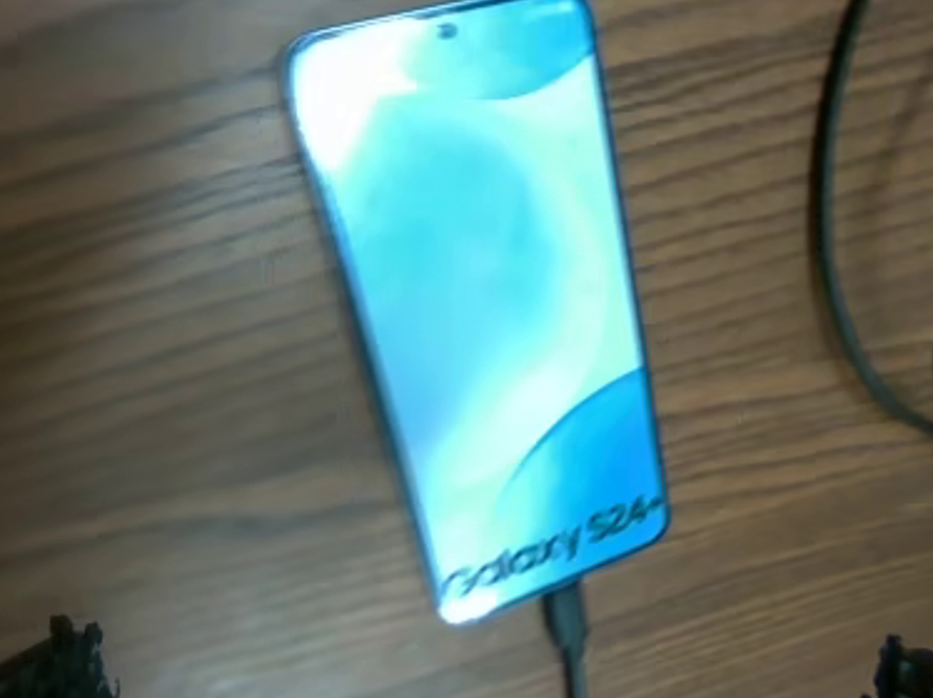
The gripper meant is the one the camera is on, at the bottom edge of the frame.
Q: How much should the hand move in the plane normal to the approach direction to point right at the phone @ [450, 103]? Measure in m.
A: Left: 0.011 meters, up: 0.050 meters
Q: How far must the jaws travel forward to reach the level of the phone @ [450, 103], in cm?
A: 12.9 centimeters
